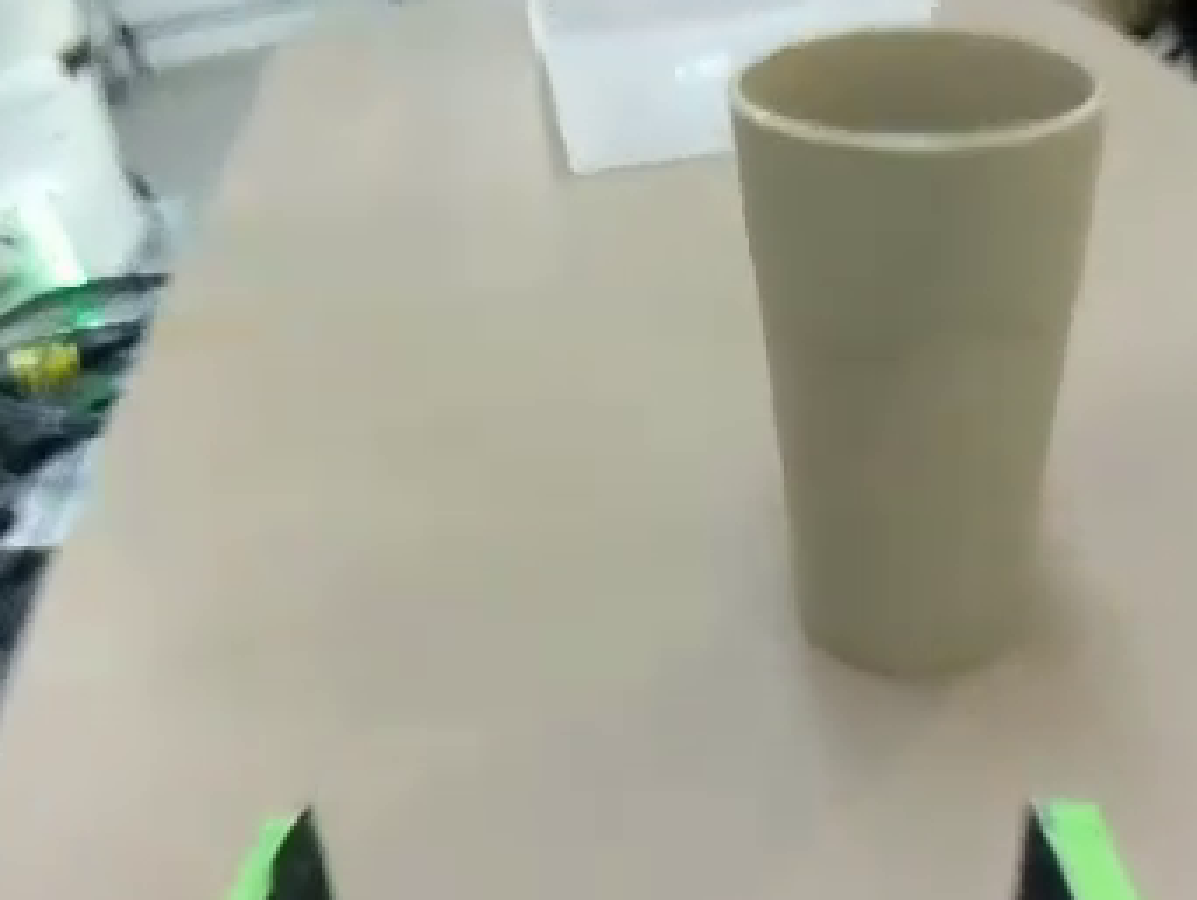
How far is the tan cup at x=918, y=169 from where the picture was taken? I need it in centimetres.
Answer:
24.4 centimetres from the camera.
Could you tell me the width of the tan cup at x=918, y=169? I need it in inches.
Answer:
2.8 inches or so.
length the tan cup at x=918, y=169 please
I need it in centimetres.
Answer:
around 16.8 centimetres
